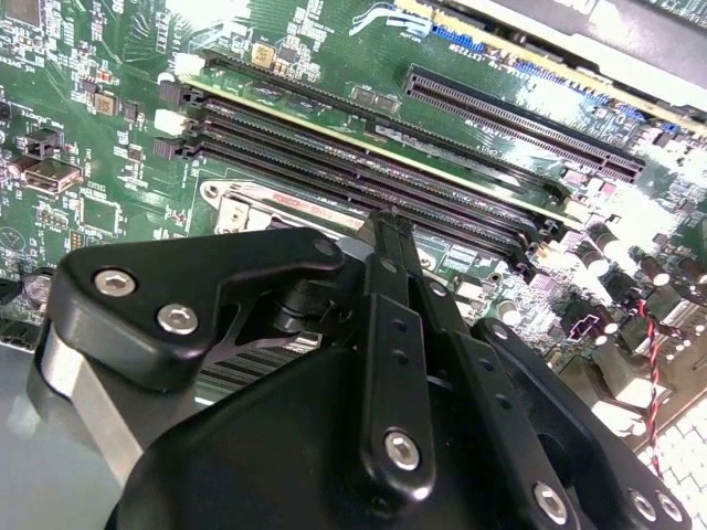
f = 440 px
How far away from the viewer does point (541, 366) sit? Around 11.5 cm
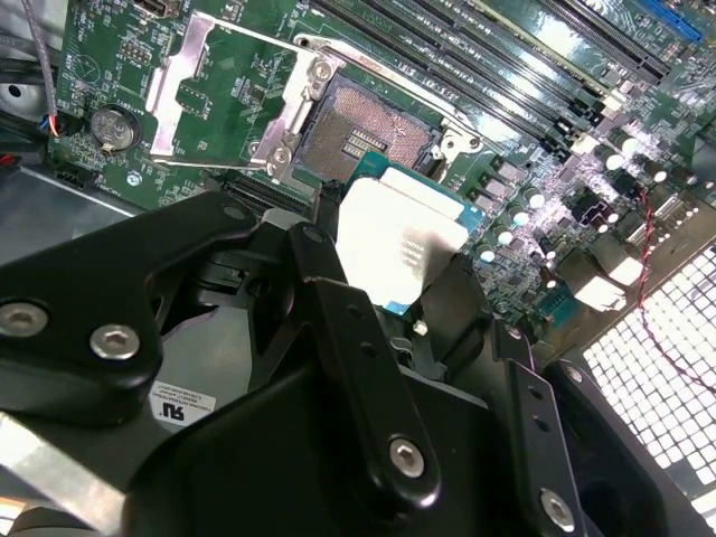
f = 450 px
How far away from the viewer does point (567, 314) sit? Around 27.3 cm
